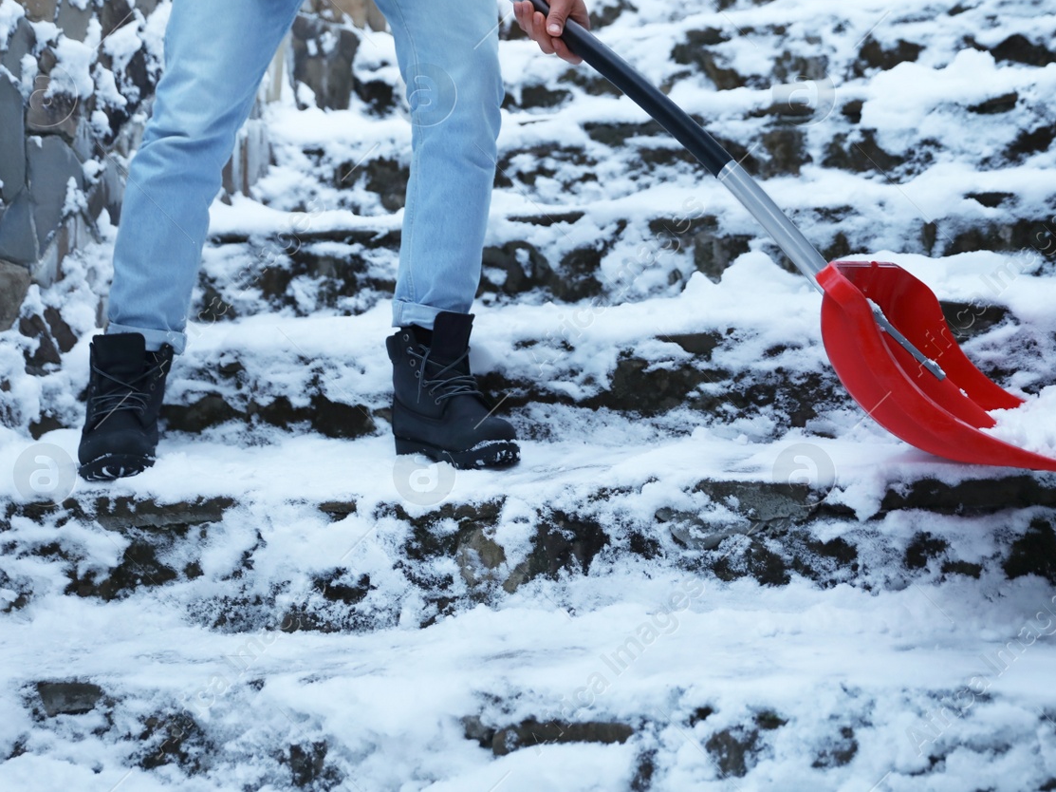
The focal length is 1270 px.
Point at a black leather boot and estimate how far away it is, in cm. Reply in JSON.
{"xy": [445, 399], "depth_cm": 169.7}
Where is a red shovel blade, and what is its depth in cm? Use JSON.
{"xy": [911, 382], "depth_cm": 142.9}
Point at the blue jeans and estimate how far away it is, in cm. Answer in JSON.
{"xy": [227, 92], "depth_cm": 172.7}
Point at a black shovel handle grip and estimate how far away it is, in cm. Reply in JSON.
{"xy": [642, 92], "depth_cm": 158.8}
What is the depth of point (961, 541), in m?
1.432
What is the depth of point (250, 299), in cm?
208.5
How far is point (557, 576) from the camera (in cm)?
150.9
